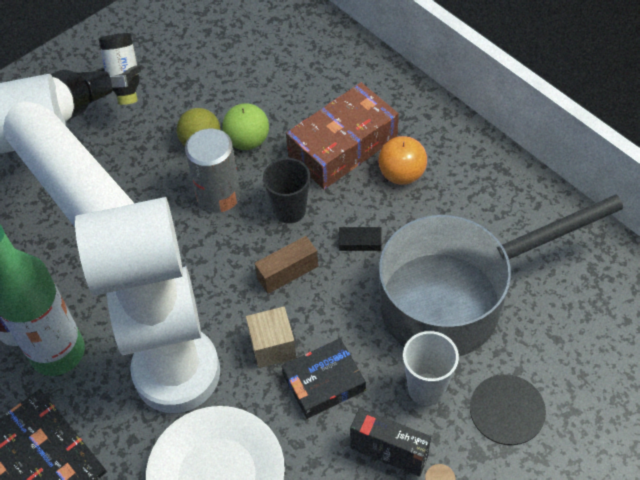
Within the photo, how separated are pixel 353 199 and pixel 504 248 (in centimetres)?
26.6

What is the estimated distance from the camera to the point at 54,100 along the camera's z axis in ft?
4.082

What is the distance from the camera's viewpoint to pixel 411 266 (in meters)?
1.390

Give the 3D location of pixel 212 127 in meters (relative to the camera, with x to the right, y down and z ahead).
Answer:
(-0.161, -0.169, 1.479)

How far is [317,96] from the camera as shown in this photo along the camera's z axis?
1575 mm

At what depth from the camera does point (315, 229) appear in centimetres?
143.5

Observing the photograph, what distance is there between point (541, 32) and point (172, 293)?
1.919 m

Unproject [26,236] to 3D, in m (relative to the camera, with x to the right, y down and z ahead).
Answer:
(-0.431, -0.005, 1.446)

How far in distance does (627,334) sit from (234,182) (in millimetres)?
585

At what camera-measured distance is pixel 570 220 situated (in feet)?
4.241

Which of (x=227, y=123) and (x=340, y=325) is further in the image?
(x=227, y=123)

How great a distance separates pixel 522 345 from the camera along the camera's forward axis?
132.0 centimetres

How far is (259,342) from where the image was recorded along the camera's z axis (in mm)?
1278

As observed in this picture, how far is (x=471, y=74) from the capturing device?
1495mm

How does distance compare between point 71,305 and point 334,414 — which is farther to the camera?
point 71,305

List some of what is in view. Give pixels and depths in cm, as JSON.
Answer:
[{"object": "bottle", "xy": [120, 63], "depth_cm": 144.7}, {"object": "cube", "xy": [271, 337], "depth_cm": 128.1}]

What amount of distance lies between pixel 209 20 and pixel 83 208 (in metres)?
0.713

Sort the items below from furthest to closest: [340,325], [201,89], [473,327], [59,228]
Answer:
[201,89]
[59,228]
[340,325]
[473,327]
